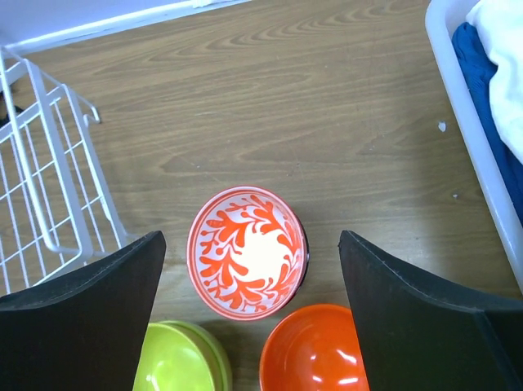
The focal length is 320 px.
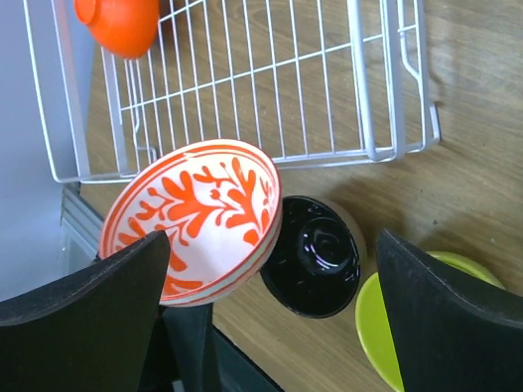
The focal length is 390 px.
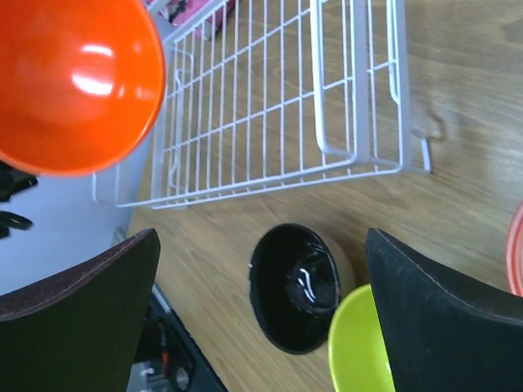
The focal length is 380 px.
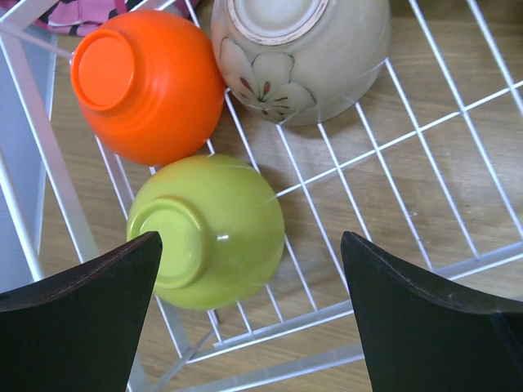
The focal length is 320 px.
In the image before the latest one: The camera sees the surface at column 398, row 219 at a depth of 32 centimeters.
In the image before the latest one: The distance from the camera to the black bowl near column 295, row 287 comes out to 38 centimeters.
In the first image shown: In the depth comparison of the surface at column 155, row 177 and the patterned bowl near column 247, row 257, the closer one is the patterned bowl near column 247, row 257.
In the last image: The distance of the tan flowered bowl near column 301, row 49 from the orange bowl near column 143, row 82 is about 10 centimeters.
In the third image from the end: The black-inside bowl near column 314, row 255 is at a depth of 39 centimeters.
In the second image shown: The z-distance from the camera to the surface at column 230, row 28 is 43 centimeters.
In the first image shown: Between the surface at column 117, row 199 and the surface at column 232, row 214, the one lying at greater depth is the surface at column 117, row 199.
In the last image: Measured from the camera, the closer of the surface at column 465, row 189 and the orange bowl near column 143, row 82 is the orange bowl near column 143, row 82.
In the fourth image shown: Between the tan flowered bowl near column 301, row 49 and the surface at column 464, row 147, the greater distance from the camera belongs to the surface at column 464, row 147.
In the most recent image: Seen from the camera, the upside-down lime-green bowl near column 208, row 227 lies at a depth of 18 centimeters.
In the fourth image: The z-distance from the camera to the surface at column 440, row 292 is 8 centimeters.
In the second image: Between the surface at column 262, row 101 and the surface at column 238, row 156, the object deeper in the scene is the surface at column 262, row 101.
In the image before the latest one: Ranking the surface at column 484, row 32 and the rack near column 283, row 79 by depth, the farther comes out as the rack near column 283, row 79.
